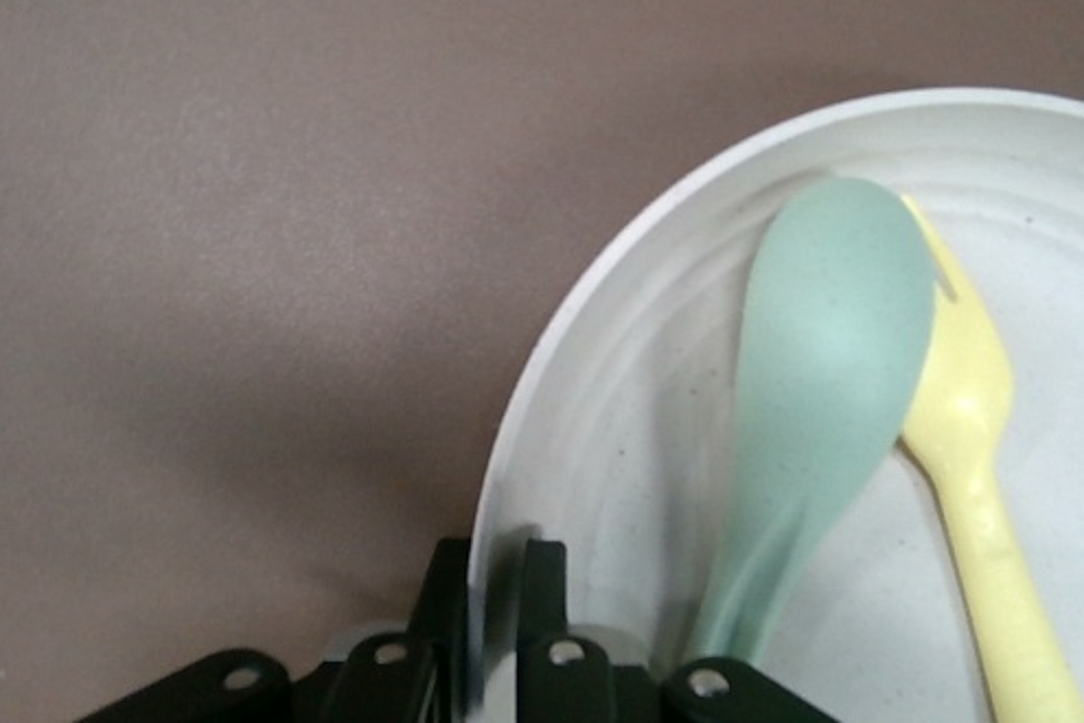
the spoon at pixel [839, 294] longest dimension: 8.0 cm
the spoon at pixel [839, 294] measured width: 3.1 cm
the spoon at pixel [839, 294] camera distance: 16.0 cm
